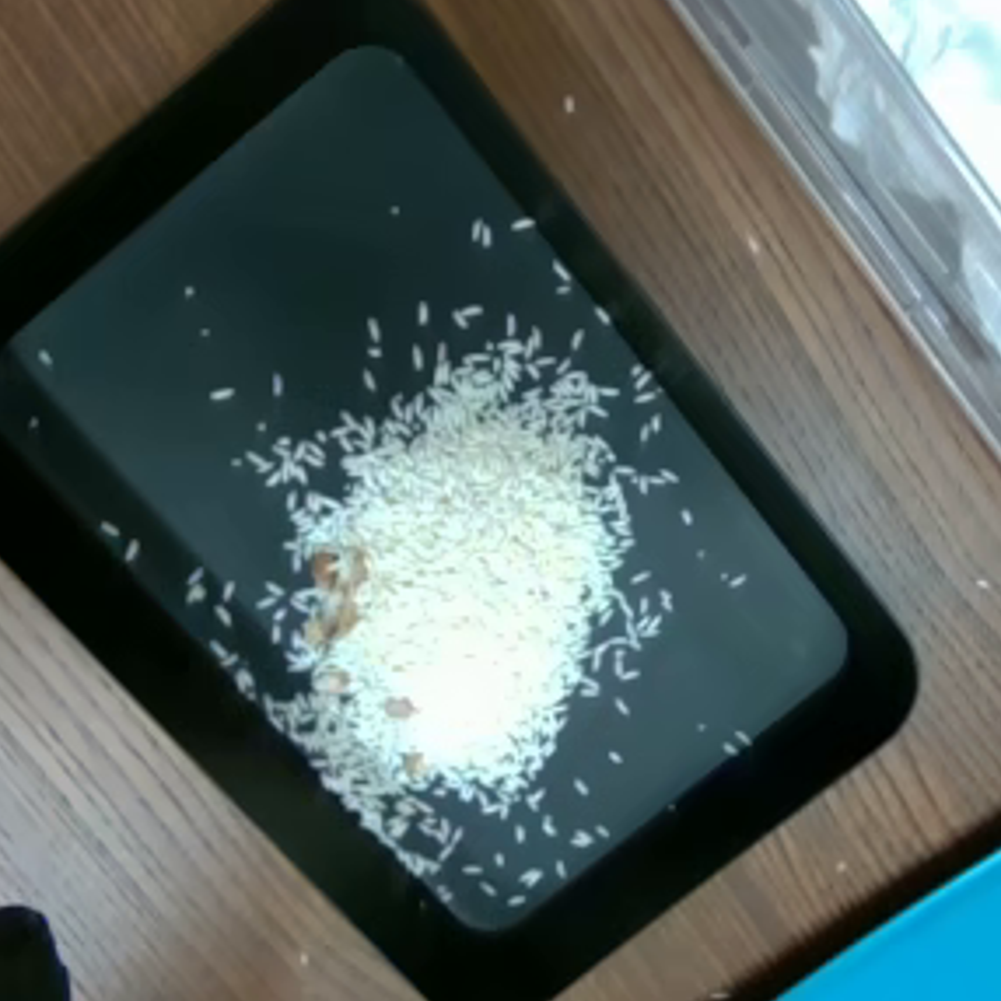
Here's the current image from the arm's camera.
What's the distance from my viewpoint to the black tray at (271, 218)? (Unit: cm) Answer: around 34.1 centimeters
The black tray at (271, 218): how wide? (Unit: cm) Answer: around 20.7 centimeters
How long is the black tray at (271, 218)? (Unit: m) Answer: around 0.294 meters
